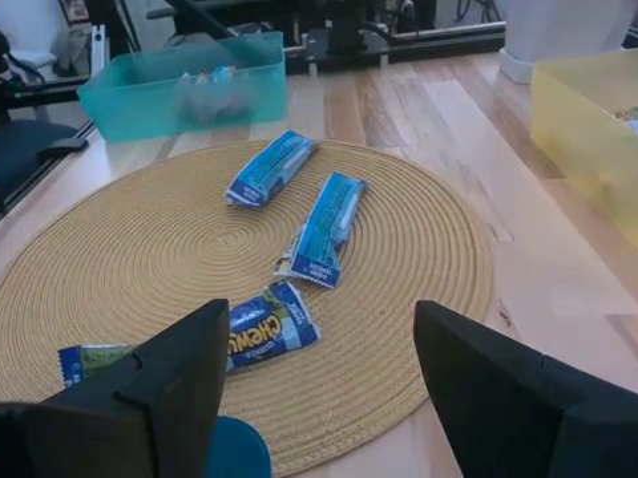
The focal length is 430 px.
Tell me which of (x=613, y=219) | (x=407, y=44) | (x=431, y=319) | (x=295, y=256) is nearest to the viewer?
(x=431, y=319)

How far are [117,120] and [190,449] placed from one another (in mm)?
538

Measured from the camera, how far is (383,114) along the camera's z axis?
52.2 centimetres

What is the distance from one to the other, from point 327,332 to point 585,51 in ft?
1.599

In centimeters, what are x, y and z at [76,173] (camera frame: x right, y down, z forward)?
(-28.4, -7.7, 48.3)

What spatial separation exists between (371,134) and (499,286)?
258 mm

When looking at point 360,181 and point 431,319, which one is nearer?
point 431,319

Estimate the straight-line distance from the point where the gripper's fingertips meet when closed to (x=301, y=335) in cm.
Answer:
13.1

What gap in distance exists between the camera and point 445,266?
286 mm

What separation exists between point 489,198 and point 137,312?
27.8 centimetres

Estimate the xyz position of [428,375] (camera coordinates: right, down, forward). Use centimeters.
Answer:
(2.5, 3.1, 10.0)

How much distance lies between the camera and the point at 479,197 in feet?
1.175

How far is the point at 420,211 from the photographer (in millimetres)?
337

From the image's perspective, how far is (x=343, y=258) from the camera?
0.978 feet

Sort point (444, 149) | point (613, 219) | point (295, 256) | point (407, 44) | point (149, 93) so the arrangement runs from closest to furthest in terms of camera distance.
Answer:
point (295, 256)
point (613, 219)
point (444, 149)
point (149, 93)
point (407, 44)

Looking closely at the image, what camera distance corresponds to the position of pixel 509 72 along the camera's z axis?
1.891ft

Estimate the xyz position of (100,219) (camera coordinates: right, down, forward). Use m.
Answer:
(-0.199, -0.017, 0.378)

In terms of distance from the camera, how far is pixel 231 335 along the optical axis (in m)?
0.223

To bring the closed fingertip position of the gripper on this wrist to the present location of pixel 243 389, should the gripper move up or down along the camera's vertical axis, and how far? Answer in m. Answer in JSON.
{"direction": "down", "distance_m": 0.057}

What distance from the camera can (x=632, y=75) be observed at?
41.5cm

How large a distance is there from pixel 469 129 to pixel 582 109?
139 mm

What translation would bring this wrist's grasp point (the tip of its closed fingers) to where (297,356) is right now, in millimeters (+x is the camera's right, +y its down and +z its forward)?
(-13, 43, 121)

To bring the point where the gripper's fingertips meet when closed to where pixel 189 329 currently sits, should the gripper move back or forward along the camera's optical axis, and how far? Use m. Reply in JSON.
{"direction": "back", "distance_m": 0.026}

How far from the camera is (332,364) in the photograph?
0.732ft

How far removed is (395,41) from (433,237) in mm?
498

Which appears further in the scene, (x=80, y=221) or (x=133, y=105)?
(x=133, y=105)

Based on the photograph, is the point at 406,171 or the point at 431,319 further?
the point at 406,171
